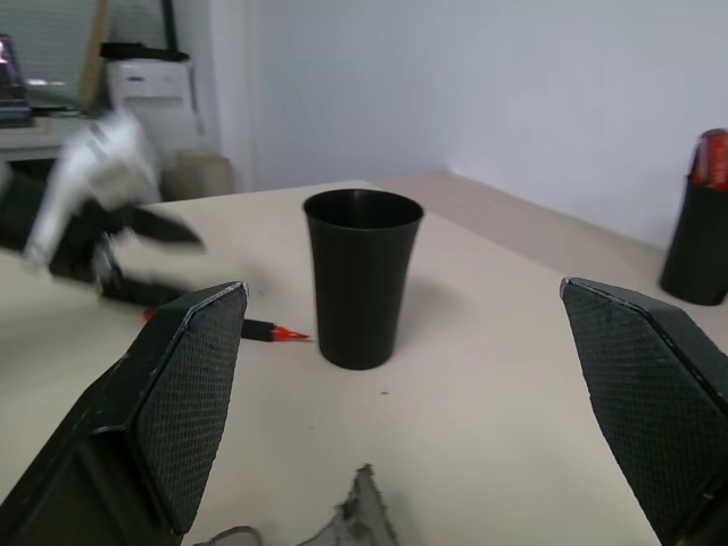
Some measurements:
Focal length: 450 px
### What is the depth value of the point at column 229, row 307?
~90 millimetres

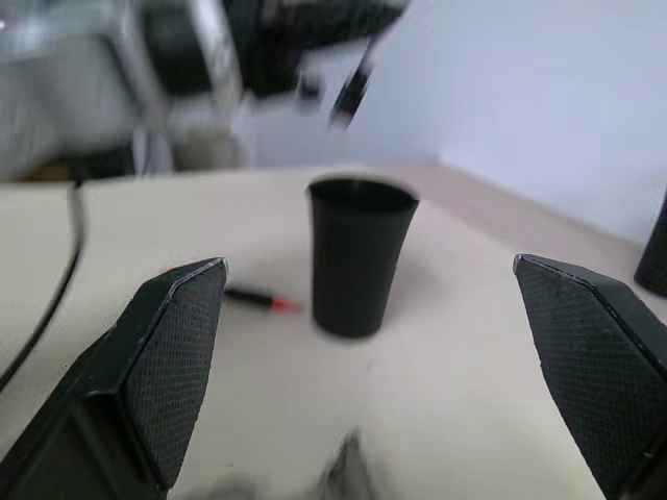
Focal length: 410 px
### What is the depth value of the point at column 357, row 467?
~201 millimetres

